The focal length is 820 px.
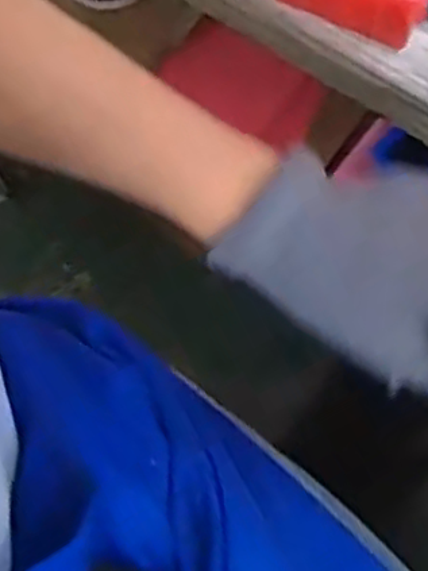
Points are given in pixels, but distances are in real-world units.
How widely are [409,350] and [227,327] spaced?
752 mm

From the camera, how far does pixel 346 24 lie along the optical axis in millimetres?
463

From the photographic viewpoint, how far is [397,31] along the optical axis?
447 millimetres

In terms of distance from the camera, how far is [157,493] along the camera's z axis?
0.433 meters

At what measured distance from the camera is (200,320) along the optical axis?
3.541ft

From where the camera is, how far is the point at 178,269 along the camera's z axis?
107.3 cm

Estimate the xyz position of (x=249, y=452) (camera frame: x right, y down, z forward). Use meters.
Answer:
(0.023, 0.102, 0.510)

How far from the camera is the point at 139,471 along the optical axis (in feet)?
1.431

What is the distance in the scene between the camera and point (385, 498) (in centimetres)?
109.9

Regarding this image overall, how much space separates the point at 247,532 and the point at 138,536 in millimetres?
113

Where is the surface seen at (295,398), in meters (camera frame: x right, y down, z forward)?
(0.108, 0.148, 1.082)

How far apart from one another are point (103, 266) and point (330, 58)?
2.225 ft

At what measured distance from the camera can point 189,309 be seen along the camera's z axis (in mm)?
1079

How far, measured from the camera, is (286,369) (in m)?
1.067

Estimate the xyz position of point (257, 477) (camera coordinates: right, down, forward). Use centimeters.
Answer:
(2.8, 11.7, 51.1)

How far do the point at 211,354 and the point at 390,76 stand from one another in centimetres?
67.1
